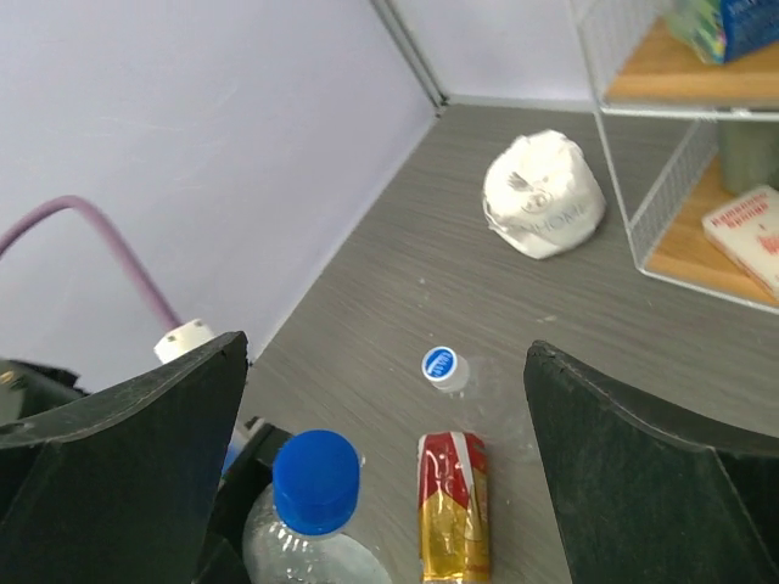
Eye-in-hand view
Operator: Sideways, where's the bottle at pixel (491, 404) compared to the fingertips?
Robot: 0.118 meters right.
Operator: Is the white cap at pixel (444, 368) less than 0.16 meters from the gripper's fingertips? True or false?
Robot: False.
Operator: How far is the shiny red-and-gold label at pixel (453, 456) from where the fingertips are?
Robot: 0.369 meters.
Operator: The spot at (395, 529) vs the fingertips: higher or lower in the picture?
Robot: Lower.
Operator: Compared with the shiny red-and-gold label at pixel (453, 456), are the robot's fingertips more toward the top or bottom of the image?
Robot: Top.
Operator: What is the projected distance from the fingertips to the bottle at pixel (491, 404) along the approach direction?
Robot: 0.174 meters.
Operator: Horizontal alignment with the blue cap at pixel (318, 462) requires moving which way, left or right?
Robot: Left.
